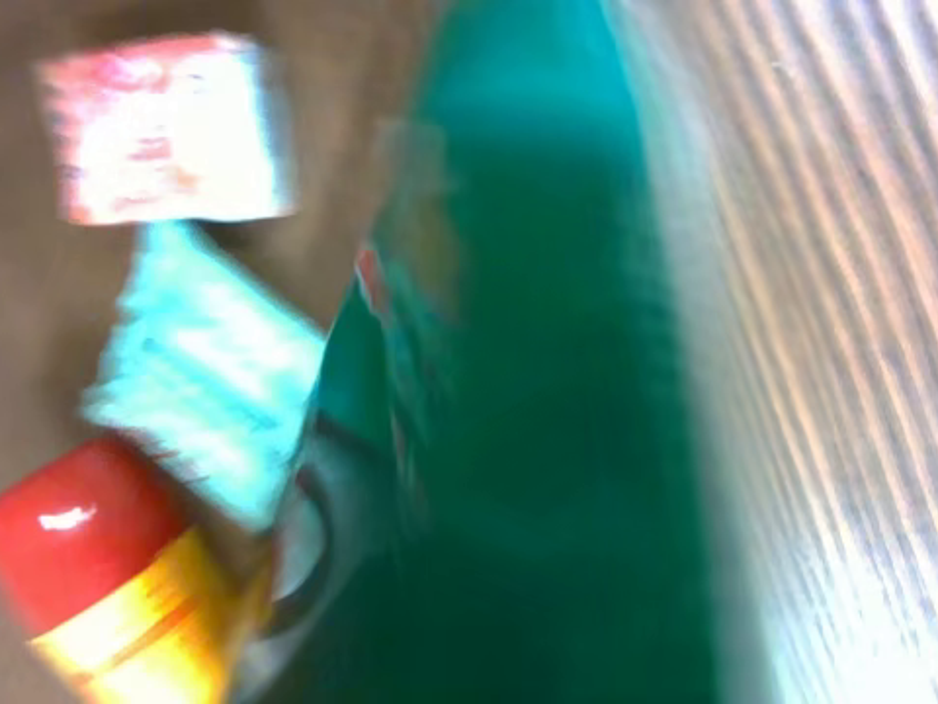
- Does reaching the lid located at (75, 528) mean moving the hand left or right? Tell me briefly.
- Easy: left.
- What vertical correction in the tool frame aligns the tool tip with the red packet in cm? Tell me briefly.
- Shift 4.4 cm up to line up.
- Report the distance the red packet lies ahead of the fingertips along the gripper's heading. [cm] Tell me briefly.
- Roughly 14.6 cm.
- What's the along-axis gap between the gripper tips and the lid located at (75, 528) in cm? Tell me briefly.
- Roughly 9.5 cm.
- How far to the left or right of where the gripper is pointing is the red packet in cm? Tell me briefly.
- About 9.5 cm to the left.
